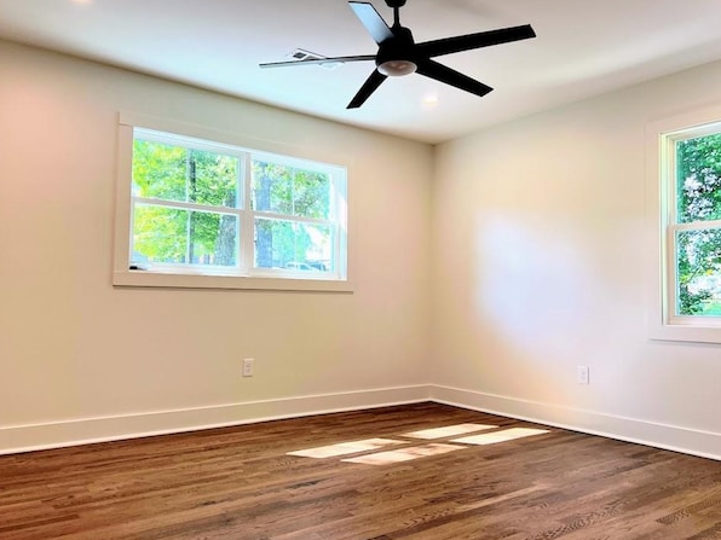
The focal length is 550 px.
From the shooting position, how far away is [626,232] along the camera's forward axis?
3770 mm

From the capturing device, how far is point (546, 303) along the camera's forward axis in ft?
14.0

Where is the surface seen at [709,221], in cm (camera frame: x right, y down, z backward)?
(218, -30, -345)

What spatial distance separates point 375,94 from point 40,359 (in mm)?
2791

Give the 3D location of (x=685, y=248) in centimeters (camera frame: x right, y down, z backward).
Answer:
(209, -14, -355)

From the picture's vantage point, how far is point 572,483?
273cm

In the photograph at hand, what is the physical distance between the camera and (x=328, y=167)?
15.0 feet

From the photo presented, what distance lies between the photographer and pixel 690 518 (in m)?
2.30

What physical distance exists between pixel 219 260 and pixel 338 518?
2289 millimetres

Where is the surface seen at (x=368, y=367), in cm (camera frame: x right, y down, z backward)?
(7, 84, -469)

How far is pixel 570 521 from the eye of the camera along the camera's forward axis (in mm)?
2245

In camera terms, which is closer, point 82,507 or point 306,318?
point 82,507

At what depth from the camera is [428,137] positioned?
5004 millimetres

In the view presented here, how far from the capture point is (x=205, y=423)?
378 centimetres

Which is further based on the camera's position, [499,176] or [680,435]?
[499,176]

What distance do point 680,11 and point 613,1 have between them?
385 mm

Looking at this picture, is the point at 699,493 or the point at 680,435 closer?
the point at 699,493

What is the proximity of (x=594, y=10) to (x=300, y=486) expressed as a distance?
9.15 feet

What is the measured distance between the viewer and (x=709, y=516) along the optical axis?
2.33 meters

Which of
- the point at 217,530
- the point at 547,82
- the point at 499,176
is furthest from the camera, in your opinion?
the point at 499,176

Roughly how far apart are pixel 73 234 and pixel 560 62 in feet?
10.5

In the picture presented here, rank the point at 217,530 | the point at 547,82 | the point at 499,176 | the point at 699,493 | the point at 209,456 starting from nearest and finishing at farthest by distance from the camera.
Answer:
the point at 217,530, the point at 699,493, the point at 209,456, the point at 547,82, the point at 499,176

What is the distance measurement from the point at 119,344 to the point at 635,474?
10.3 feet
